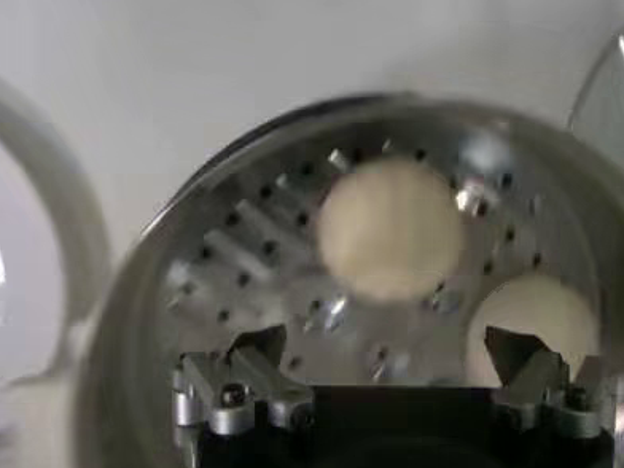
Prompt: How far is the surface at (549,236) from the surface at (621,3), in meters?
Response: 0.255 m

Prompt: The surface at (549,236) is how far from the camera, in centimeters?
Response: 29.9 cm

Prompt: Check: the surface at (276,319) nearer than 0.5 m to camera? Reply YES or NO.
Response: YES

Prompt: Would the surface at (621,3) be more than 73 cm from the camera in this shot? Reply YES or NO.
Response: NO

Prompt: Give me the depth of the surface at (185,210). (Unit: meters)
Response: 0.261 m

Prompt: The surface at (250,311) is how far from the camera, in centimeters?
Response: 29.8 cm

